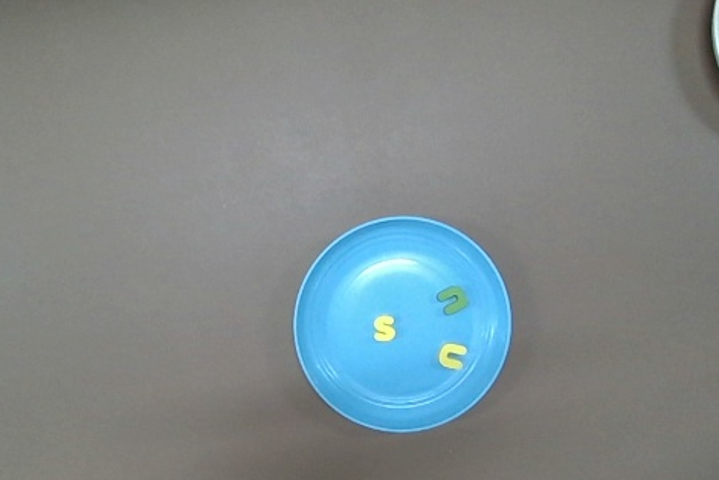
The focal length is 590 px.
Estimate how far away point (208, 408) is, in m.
0.572
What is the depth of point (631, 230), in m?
0.549
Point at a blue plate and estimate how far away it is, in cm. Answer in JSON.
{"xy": [402, 326], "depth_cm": 55.4}
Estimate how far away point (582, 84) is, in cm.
53.6
